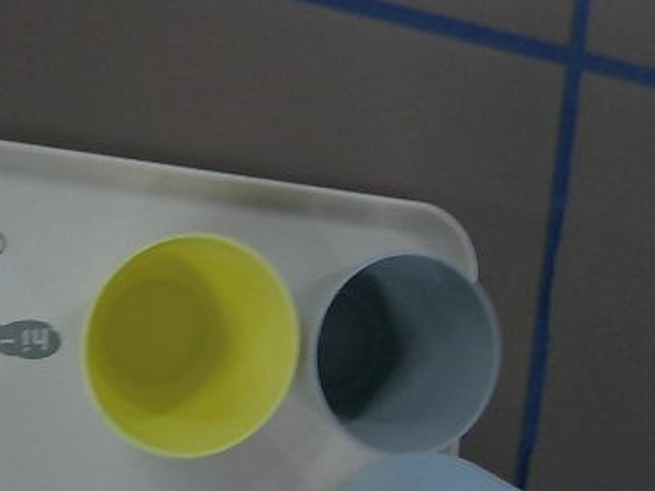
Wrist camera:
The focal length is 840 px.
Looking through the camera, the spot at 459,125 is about 0.424 meters away.
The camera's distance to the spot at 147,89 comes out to 0.367 meters.
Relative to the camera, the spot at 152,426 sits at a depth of 0.303 meters.
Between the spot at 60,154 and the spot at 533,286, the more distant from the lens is the spot at 533,286.
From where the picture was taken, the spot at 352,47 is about 0.405 meters away.
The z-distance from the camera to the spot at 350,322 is 0.391 meters.
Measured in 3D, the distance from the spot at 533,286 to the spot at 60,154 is 0.242 meters.
